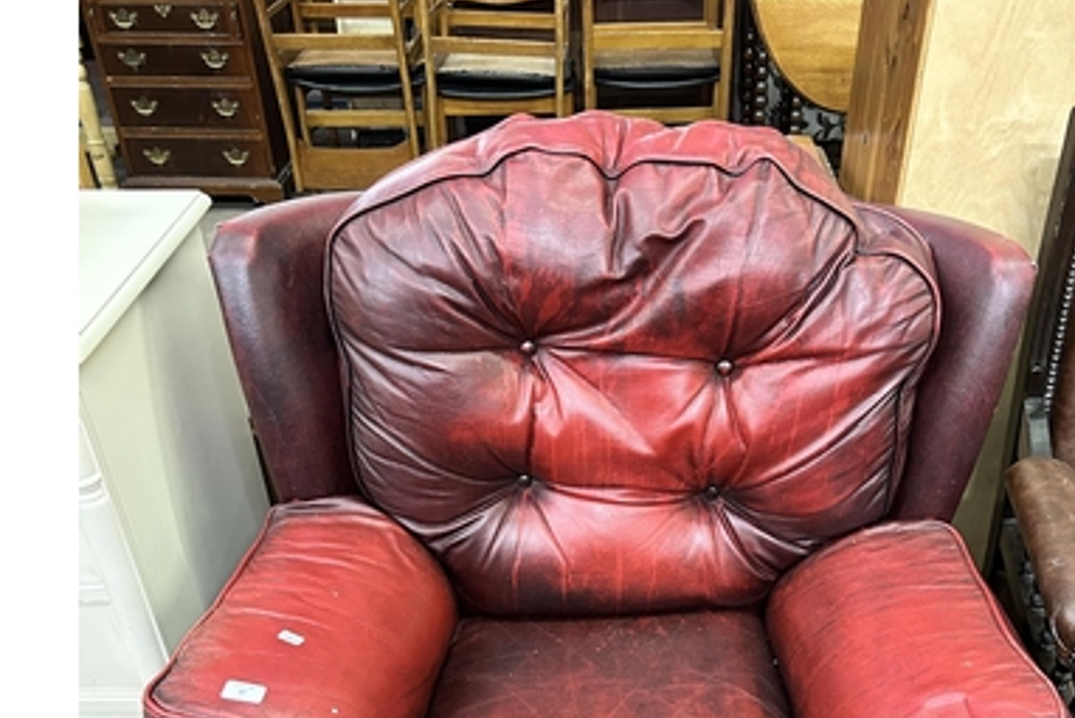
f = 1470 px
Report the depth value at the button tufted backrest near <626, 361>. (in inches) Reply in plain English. From where the picture was taken, the button tufted backrest near <626, 361> is about 64.4 in away.
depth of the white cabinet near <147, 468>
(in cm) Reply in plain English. The z-distance from the camera to the white cabinet near <147, 468> is 173.7 cm.
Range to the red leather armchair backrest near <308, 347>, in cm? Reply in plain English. The range from the camera to the red leather armchair backrest near <308, 347> is 162.9 cm.
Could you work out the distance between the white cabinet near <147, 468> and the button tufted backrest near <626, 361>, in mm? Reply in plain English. The distance from the white cabinet near <147, 468> to the button tufted backrest near <626, 361> is 583 mm.
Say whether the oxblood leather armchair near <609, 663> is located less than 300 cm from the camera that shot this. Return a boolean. True
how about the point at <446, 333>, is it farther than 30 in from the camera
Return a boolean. True
